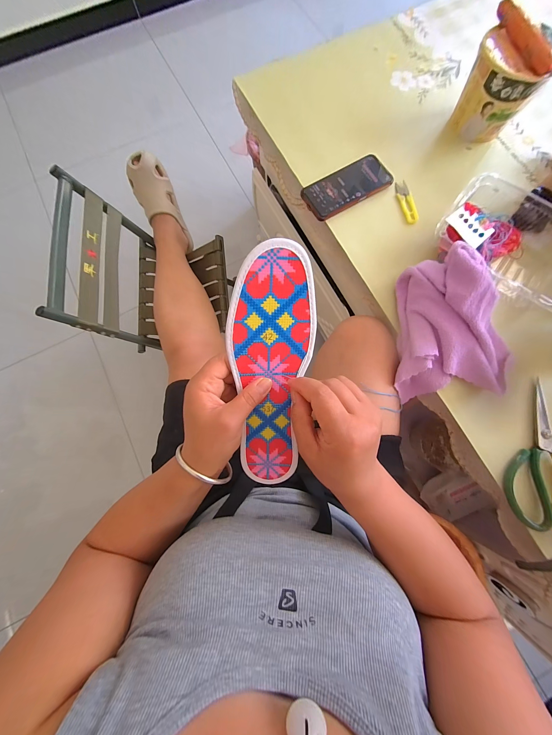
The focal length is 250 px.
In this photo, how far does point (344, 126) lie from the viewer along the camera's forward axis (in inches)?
20.33

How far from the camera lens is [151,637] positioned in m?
0.195

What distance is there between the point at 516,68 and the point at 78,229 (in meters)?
0.838

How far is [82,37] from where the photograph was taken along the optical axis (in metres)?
1.484

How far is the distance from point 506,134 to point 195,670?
0.922m

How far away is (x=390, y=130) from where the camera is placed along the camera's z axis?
515mm

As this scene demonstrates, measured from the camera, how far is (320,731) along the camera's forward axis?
6.14 inches

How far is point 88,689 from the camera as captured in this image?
0.530 feet

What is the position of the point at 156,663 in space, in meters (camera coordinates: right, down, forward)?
(-0.083, 0.205, 0.173)

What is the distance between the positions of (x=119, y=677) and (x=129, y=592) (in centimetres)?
8.5

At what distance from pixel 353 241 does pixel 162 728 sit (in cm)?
58.1

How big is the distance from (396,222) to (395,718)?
60.5cm

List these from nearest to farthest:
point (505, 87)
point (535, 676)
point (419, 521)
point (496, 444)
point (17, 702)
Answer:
point (17, 702), point (419, 521), point (496, 444), point (505, 87), point (535, 676)

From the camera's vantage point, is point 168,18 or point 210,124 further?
point 168,18

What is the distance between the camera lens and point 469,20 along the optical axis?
569 mm

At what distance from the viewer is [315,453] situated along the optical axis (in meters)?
0.220

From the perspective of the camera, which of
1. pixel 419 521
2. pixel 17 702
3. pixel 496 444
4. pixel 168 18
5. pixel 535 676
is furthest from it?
pixel 168 18

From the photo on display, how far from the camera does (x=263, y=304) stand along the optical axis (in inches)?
8.94

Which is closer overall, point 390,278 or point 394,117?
point 390,278

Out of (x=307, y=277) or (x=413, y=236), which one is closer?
(x=307, y=277)

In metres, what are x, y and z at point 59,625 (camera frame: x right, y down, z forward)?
(-0.173, 0.206, 0.199)

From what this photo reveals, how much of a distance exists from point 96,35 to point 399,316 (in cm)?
252.4

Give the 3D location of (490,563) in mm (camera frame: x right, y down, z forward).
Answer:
(462, 423, 539)
